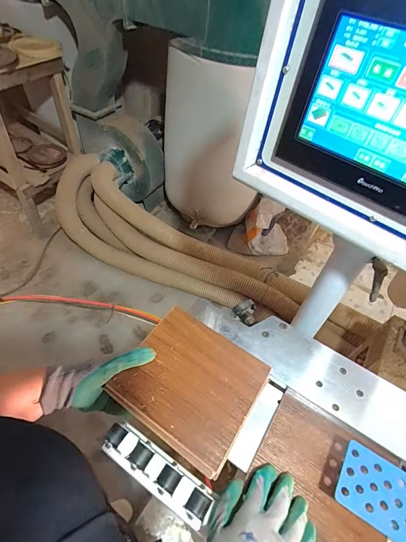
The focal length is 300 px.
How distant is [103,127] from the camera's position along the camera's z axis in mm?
1888

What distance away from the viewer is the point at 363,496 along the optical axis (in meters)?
0.375

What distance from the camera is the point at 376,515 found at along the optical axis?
1.193 ft

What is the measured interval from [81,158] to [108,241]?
51.7 centimetres

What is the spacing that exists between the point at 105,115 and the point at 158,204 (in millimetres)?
670

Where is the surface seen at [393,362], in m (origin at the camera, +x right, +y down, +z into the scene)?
(0.565, 0.271, 0.899)

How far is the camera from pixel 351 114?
343 mm

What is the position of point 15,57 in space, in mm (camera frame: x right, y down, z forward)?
(-824, -940, 1333)

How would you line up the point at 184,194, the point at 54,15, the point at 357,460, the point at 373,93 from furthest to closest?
1. the point at 184,194
2. the point at 54,15
3. the point at 357,460
4. the point at 373,93

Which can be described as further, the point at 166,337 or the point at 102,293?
the point at 102,293

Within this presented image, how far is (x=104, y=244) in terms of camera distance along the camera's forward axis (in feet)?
6.389

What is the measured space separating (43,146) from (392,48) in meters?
2.094

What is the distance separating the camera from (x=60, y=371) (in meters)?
0.403

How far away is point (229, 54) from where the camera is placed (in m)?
1.202

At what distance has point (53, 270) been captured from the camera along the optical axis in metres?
1.884

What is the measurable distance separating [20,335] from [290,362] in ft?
5.091

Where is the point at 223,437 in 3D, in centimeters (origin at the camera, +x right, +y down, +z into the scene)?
(2.7, 21.7, 39.4)

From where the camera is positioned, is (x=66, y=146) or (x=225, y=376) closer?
(x=225, y=376)

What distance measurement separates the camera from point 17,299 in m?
1.669

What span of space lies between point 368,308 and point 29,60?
86.65 inches

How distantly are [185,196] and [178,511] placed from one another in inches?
74.79

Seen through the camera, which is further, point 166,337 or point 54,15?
point 54,15

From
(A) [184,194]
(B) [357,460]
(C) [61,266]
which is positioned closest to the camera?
(B) [357,460]
